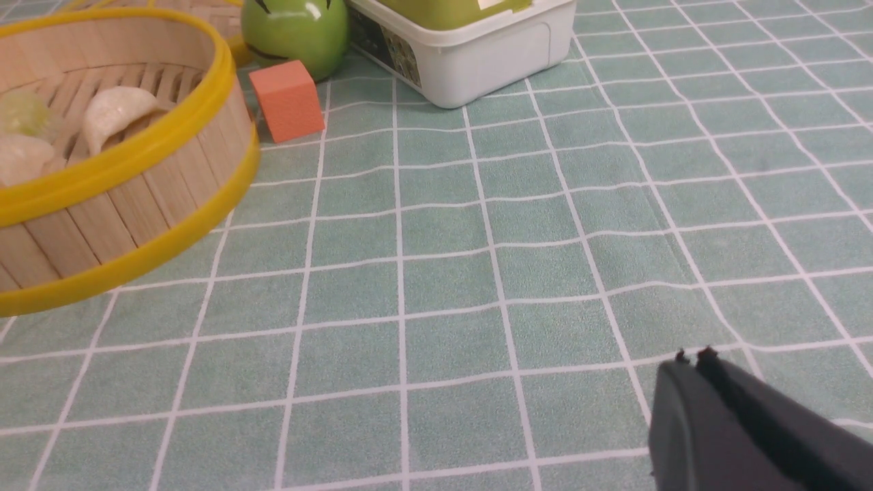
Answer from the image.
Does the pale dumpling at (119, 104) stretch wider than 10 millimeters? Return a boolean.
true
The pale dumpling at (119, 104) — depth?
Approximately 36 centimeters.
